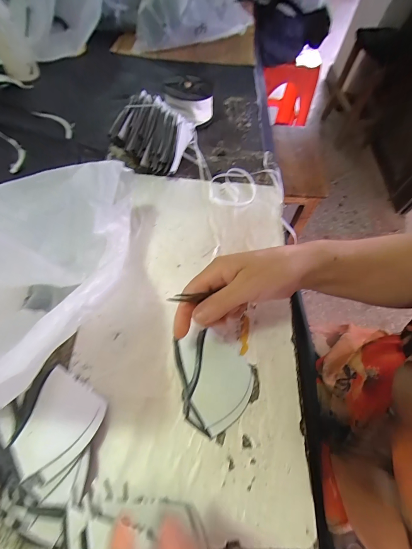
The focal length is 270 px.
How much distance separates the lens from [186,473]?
25.8cm

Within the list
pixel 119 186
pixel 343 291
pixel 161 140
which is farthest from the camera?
pixel 161 140

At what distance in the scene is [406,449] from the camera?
0.794 feet

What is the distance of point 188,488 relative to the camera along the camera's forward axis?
25.2cm

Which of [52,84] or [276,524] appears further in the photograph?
[52,84]

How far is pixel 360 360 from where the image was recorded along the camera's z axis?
0.382 metres

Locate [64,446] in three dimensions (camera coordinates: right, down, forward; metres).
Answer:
(-0.122, 0.149, 0.234)

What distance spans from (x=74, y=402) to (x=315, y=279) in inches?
10.65

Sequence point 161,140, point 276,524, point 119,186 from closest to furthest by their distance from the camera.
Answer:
point 276,524
point 119,186
point 161,140

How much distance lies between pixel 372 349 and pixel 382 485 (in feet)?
0.510

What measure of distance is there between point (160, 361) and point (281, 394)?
5.38 inches

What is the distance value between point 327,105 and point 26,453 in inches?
88.50

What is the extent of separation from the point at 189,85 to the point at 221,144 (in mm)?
120

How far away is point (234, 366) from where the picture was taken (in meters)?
0.303

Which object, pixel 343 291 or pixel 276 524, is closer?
pixel 276 524

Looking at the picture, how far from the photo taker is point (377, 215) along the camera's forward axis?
1.485 meters

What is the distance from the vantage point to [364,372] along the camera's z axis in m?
0.362

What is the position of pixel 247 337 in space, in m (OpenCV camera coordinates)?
(0.049, 0.075, 0.324)

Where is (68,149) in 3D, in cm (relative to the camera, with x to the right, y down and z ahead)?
(-24.0, -21.9, 47.4)

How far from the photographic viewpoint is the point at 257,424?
0.914ft

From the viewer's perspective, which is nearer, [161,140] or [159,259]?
[159,259]

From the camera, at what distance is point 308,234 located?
1381 mm

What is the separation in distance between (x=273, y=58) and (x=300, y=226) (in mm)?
855
